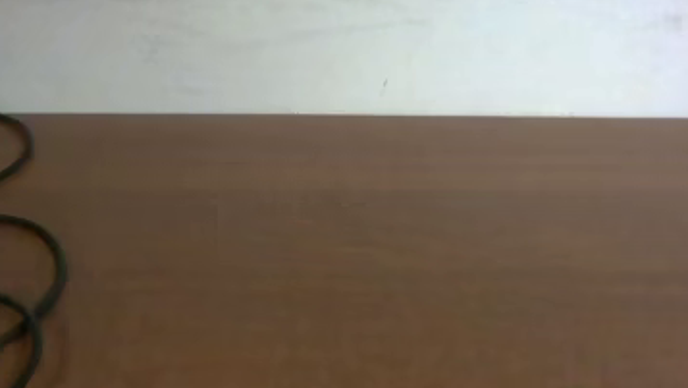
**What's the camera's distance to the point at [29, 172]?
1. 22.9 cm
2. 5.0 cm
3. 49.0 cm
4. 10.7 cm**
3

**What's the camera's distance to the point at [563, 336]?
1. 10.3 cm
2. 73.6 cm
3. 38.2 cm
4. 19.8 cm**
3

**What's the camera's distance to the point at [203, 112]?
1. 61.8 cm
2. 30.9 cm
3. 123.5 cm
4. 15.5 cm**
1

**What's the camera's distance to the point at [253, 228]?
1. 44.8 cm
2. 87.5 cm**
1

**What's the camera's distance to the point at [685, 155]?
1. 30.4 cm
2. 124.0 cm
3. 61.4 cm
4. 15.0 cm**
3

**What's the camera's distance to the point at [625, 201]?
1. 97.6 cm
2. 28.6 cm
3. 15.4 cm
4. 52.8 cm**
4

